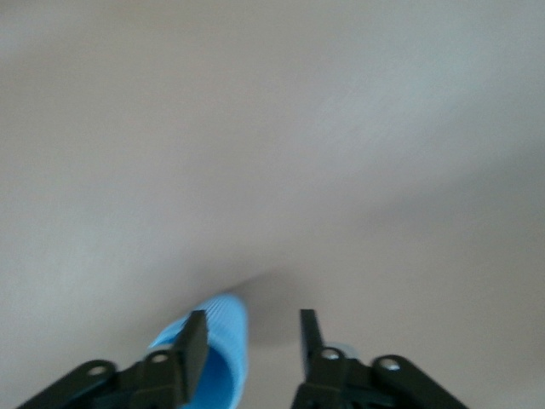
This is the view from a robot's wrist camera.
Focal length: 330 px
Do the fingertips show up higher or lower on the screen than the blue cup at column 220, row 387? The fingertips are higher in the image.
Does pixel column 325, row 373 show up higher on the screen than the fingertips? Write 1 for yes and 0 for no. 0.
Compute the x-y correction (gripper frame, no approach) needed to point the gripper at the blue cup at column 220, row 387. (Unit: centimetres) The sideways and vertical offset from the gripper's axis to the blue cup at column 220, row 387 is 3 centimetres to the left and 10 centimetres down.
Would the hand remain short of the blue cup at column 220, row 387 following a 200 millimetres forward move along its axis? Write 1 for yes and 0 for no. 0
